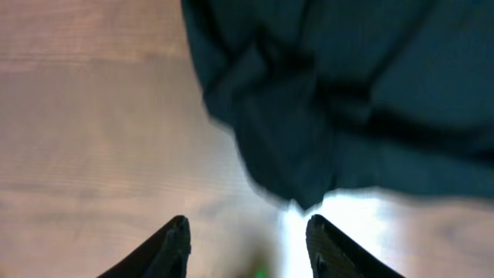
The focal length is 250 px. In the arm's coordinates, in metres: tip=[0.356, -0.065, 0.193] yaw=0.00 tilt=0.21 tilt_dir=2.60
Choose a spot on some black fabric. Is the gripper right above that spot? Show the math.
Black fabric: pixel (347, 82)
Where the gripper would land: (277, 122)
Gap right in the picture ~ 0.066 m
Gap up in the picture ~ 0.034 m
Picture right, in the arm's axes = (cos(yaw), sin(yaw)) = (cos(0.00), sin(0.00)) = (1.000, 0.000)
Picture up, in the arm's axes = (-sin(yaw), cos(yaw)) = (0.000, 1.000)
Move = gap right * picture right + gap up * picture up = 0.066 * (1.000, 0.000) + 0.034 * (0.000, 1.000) = (0.066, 0.034) m
Goal = tip + move = (0.356, -0.065) + (0.066, 0.034) = (0.422, -0.031) m
Distance to move = sqrt(0.066**2 + 0.034**2) = 0.074 m
Lined up (within 0.02 m)? 0.074 >= 0.02, so no
